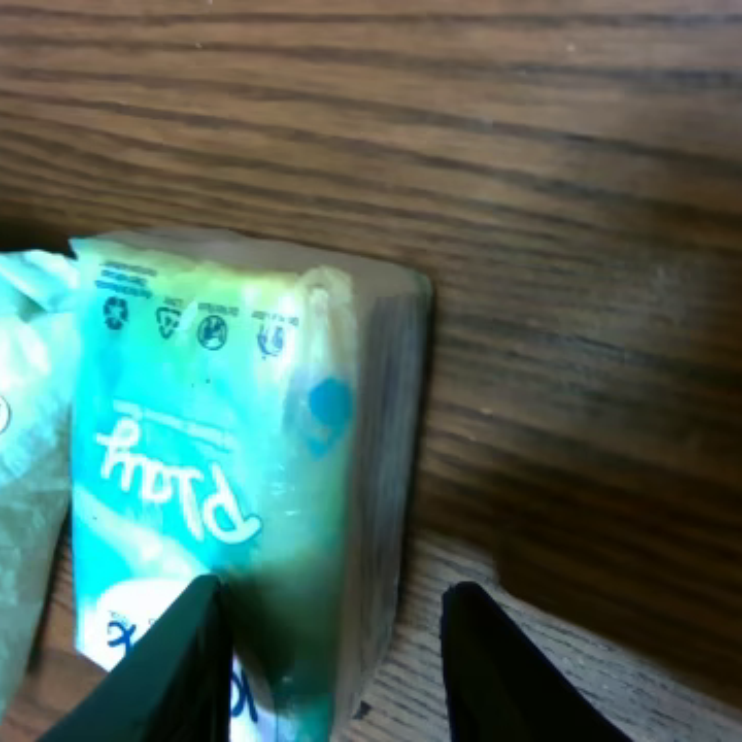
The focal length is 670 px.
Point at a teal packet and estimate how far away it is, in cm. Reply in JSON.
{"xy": [252, 339], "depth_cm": 8.4}
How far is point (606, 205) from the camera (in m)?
0.09
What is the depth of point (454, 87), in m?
0.10
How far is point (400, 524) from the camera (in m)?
0.11
